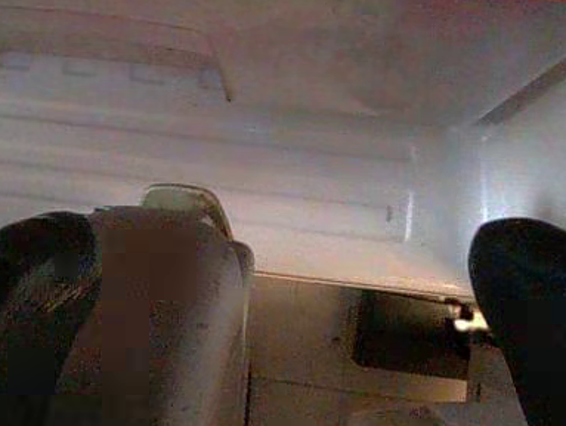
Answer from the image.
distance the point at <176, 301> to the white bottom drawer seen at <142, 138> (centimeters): 30.7
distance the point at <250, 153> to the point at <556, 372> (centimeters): 33.9
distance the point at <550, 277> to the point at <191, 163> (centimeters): 34.7
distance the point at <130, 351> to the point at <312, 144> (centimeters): 31.5
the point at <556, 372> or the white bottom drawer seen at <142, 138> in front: point at <556, 372>
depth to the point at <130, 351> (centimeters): 10.7
